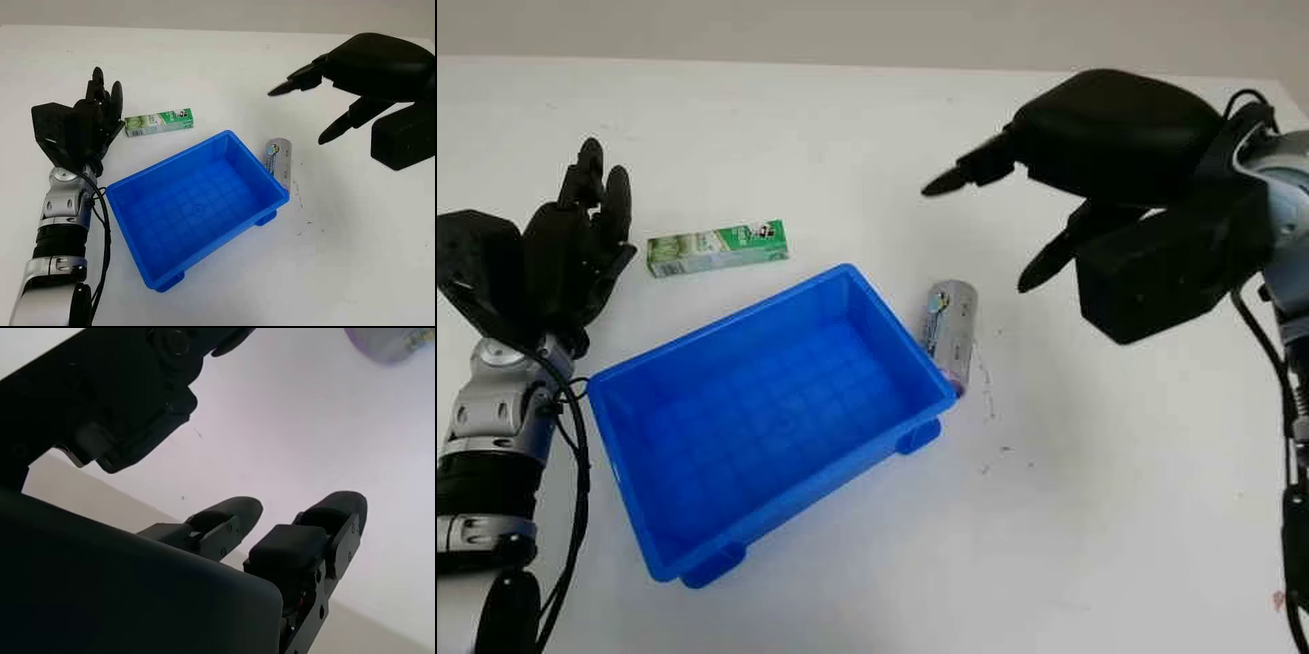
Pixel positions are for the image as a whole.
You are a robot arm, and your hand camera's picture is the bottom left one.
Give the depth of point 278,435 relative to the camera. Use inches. Estimated at 14 in.
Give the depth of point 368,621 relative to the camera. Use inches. Estimated at 25 in.
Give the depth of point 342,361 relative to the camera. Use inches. Estimated at 11 in.
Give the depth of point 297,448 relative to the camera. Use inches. Estimated at 14 in.
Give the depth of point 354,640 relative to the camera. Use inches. Estimated at 25 in.
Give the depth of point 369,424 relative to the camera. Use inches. Estimated at 12 in.
